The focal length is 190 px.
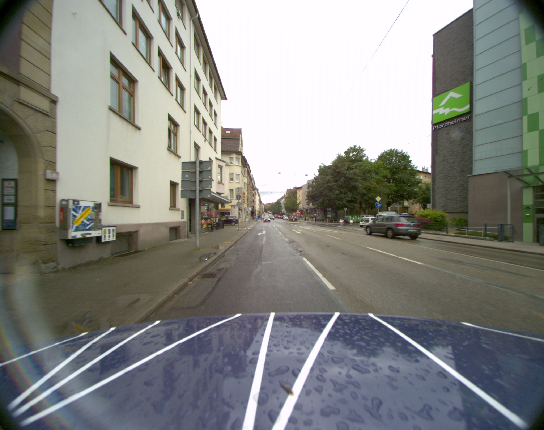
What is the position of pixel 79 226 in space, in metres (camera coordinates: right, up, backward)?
(-5.22, -0.25, -5.15)

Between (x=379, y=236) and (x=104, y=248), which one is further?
(x=379, y=236)

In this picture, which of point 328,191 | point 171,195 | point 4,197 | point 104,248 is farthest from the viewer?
point 328,191

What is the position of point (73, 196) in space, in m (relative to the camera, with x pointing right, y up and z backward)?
(-5.58, 0.57, -5.33)

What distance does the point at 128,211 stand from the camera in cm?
749

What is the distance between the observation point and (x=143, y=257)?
7.28 meters

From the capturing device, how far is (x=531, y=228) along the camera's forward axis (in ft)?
45.9

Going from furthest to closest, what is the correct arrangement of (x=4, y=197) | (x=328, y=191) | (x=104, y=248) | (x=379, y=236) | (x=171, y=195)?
(x=328, y=191), (x=379, y=236), (x=171, y=195), (x=104, y=248), (x=4, y=197)

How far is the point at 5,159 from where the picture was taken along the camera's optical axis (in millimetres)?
4444

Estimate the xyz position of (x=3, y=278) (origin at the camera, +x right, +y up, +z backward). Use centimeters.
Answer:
(-621, -142, -440)

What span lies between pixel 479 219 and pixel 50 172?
1022 inches

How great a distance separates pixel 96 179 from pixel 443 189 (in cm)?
2734

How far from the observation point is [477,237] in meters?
14.1

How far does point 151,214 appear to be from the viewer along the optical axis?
353 inches

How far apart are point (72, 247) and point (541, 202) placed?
26086mm

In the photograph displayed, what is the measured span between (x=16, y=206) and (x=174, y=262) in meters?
3.89

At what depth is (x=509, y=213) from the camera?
14.9 metres

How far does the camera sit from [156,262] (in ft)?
22.1

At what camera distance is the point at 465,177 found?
18499mm

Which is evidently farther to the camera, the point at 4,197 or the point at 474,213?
the point at 474,213

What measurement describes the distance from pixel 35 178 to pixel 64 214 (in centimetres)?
96

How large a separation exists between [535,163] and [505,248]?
32.0 feet

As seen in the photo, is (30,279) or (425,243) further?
(425,243)
